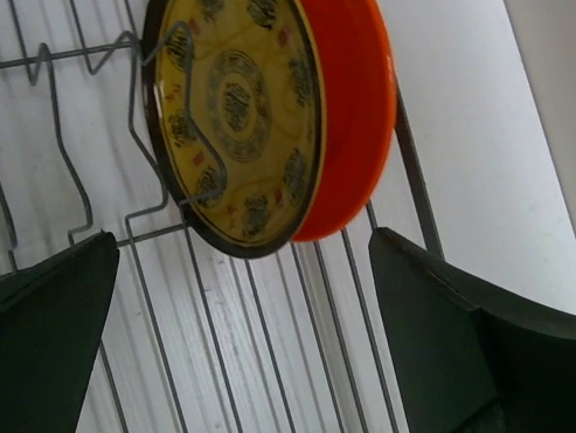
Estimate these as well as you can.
- the yellow patterned plate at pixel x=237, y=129 sideways distance from gripper: left by 0.5 cm
- jaw tips to the yellow patterned plate forward along the approach axis: 8.7 cm
